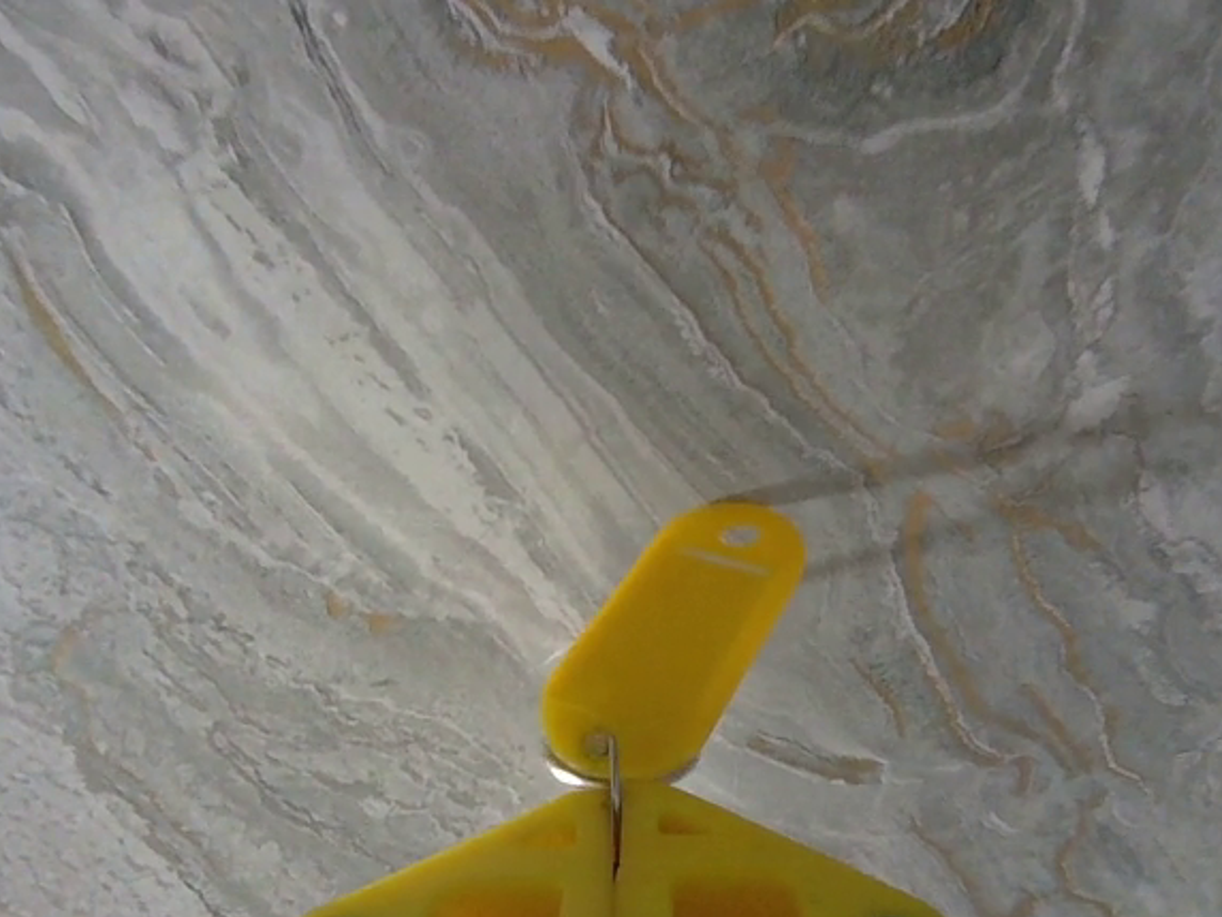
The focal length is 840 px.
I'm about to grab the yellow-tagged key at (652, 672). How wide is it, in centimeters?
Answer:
2.1
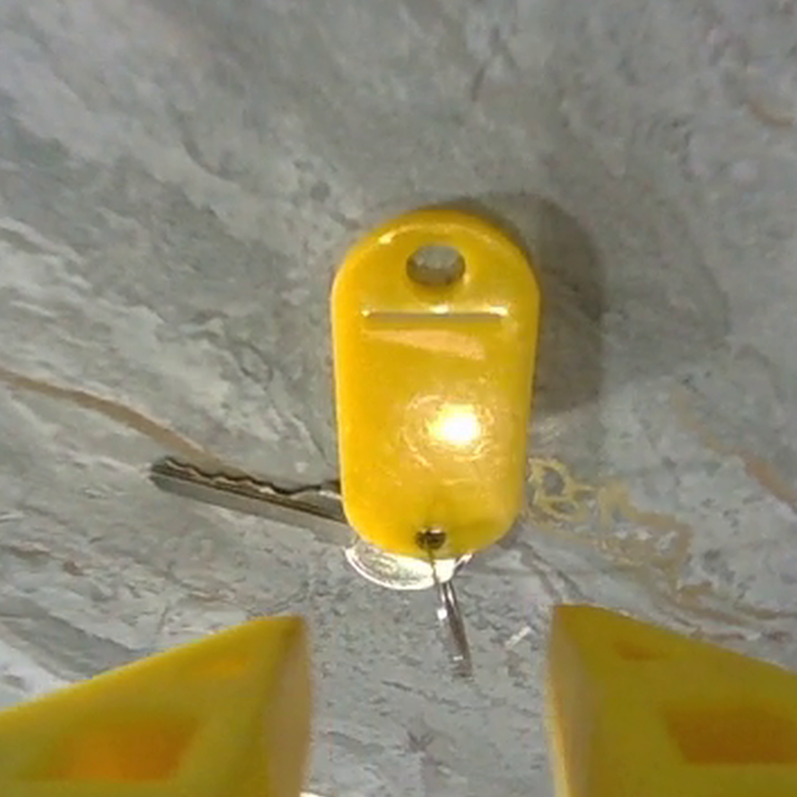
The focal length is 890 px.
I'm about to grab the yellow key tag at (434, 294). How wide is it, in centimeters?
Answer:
2.2
